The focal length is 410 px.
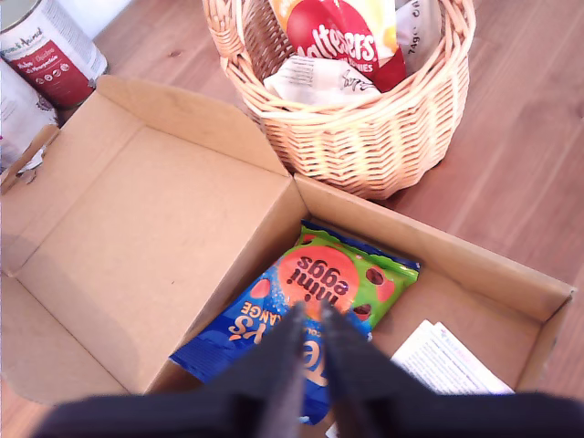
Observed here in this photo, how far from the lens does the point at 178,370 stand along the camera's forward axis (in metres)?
0.296

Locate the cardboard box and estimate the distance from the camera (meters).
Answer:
(138, 229), 0.349 meters

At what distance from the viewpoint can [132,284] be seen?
0.325 m

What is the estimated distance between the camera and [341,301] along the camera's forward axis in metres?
0.297

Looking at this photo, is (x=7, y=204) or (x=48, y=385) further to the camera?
(x=7, y=204)

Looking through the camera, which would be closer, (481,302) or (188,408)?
(188,408)

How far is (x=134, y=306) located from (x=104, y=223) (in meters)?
0.094

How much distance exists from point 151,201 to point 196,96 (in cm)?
10.8

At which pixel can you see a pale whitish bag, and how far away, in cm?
[315,77], 31.4 cm

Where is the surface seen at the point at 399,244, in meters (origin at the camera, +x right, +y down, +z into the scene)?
(0.078, 0.015, 0.320)

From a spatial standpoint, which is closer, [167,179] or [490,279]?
[490,279]

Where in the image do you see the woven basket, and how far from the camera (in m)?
(365, 137), 0.284 m

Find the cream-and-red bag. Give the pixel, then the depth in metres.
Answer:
[338,37], 0.304 metres

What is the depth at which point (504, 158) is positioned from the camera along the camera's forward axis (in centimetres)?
35.3

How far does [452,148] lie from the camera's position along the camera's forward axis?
14.60 inches

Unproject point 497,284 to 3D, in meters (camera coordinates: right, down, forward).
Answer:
(0.134, 0.040, 0.279)

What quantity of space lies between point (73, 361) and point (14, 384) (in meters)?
0.051

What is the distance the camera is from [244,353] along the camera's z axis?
0.277 meters

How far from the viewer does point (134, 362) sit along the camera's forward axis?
29.3cm

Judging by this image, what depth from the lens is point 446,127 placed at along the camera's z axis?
12.08 inches

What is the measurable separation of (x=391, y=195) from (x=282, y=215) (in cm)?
10.3
